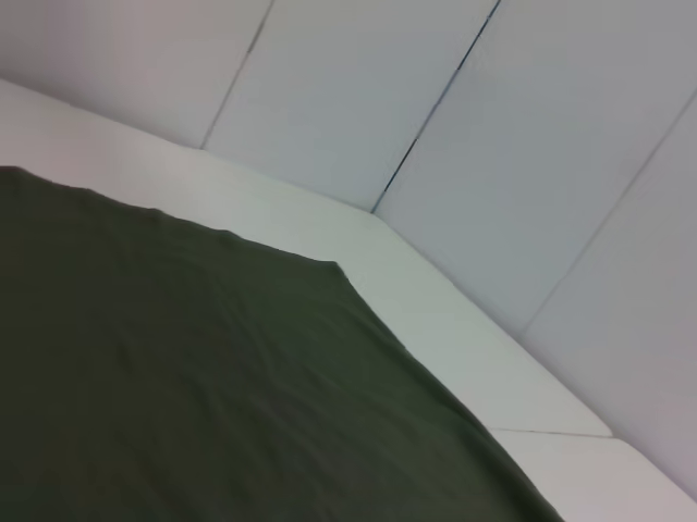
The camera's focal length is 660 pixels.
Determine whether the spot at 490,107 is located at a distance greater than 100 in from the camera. No.
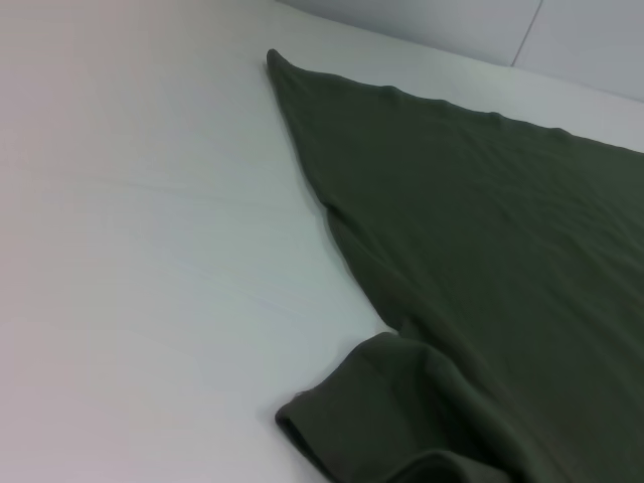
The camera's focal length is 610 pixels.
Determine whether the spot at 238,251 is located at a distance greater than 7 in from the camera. Yes.
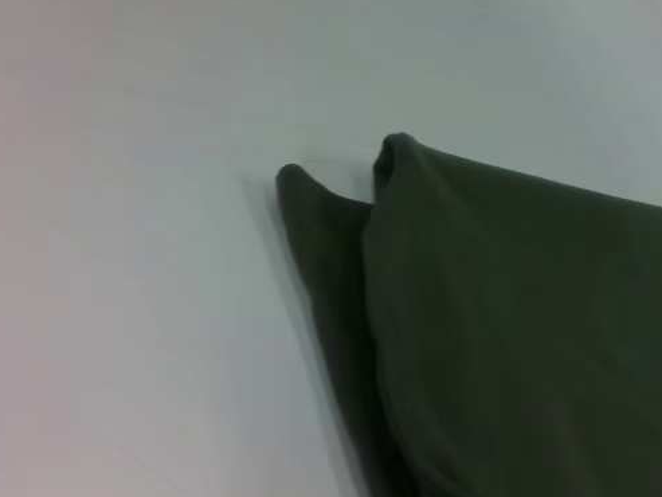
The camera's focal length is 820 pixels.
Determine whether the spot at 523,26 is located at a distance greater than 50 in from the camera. No.
